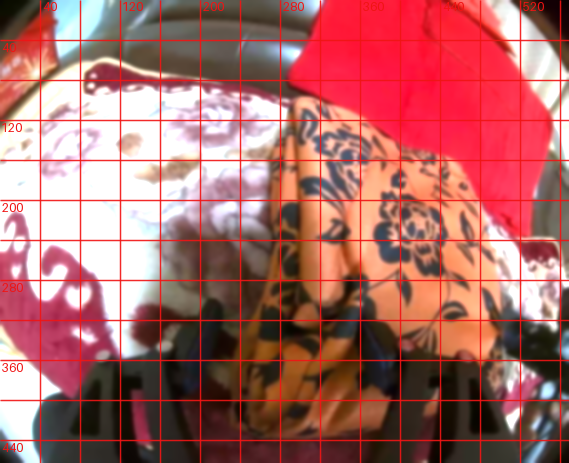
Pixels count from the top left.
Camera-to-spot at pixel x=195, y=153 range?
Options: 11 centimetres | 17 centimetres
17 centimetres
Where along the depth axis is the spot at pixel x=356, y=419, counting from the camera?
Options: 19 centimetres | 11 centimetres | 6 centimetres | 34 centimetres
6 centimetres
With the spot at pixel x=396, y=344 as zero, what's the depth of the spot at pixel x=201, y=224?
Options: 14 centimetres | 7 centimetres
7 centimetres
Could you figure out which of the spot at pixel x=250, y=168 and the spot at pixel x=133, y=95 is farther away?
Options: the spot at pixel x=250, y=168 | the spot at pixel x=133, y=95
the spot at pixel x=133, y=95
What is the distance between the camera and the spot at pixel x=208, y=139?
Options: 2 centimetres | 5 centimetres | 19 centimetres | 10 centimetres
19 centimetres
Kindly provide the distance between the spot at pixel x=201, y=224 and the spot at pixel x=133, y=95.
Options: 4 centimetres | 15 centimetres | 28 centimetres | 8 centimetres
28 centimetres
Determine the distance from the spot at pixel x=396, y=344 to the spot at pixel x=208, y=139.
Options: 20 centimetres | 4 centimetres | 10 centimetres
20 centimetres
